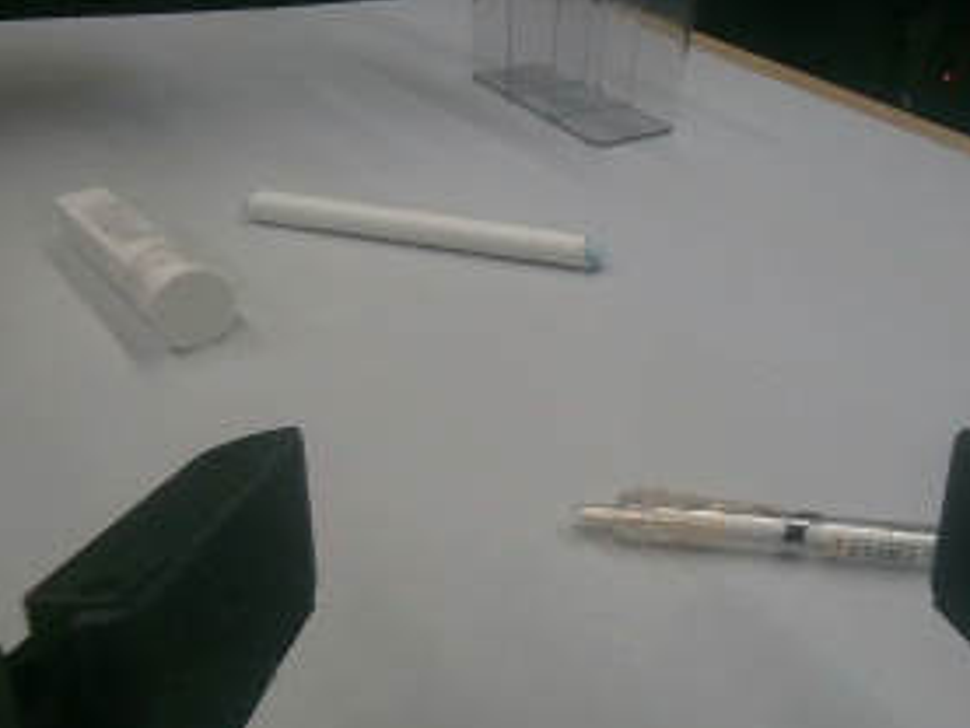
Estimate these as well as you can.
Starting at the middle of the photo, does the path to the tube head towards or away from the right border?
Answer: Away from
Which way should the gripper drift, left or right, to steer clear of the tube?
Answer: Right
